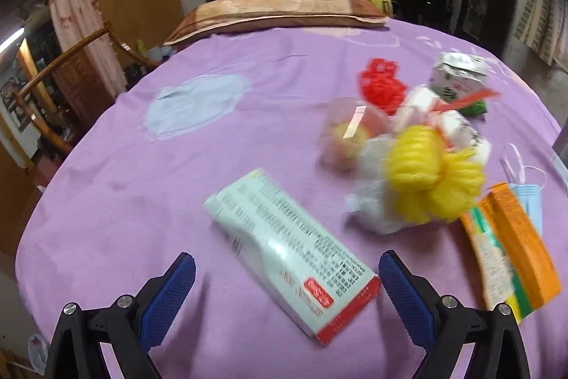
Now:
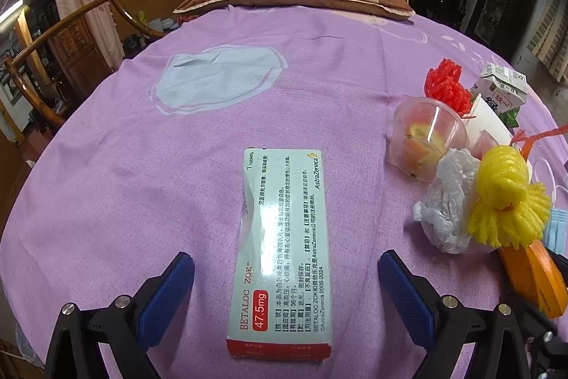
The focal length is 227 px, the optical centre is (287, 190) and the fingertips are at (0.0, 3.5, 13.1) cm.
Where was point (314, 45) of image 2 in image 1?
[278, 66]
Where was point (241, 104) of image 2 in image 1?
[206, 127]
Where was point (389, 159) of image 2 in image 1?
[325, 159]
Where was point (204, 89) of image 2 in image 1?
[180, 117]
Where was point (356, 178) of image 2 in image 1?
[288, 180]
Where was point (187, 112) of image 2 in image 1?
[167, 137]
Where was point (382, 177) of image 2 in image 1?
[314, 176]
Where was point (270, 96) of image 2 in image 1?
[229, 118]
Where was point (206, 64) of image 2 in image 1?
[184, 95]
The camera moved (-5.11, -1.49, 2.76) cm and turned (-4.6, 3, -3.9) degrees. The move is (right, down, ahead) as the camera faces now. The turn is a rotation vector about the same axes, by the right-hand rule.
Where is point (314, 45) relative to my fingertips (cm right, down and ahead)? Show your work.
Same point in image 1: (278, 66)
Lens distortion: too large to triangulate
Estimated depth ≈ 24.9 cm
Right of the camera ≈ 3.5 cm
Down from the camera ≈ -18.8 cm
Offset = (right, down, depth) - fingertips = (3.5, -18.8, 24.9) - (0.0, 3.5, 13.1) = (3.5, -22.3, 11.8) cm
Would the fingertips close on that exact spot? no
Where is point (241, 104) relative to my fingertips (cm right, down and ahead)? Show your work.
Same point in image 1: (206, 127)
Lens distortion: too large to triangulate
Estimated depth ≈ 17.8 cm
Right of the camera ≈ -3.9 cm
Down from the camera ≈ -7.2 cm
Offset = (right, down, depth) - fingertips = (-3.9, -7.2, 17.8) - (0.0, 3.5, 13.1) = (-3.9, -10.7, 4.7) cm
Would the fingertips close on that exact spot? no
